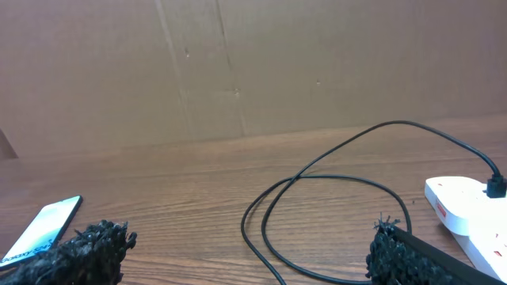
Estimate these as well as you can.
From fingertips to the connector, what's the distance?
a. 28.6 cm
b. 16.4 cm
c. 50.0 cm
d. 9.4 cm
a
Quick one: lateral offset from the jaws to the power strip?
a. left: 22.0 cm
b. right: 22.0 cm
b
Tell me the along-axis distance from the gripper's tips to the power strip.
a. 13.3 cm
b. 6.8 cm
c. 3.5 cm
a
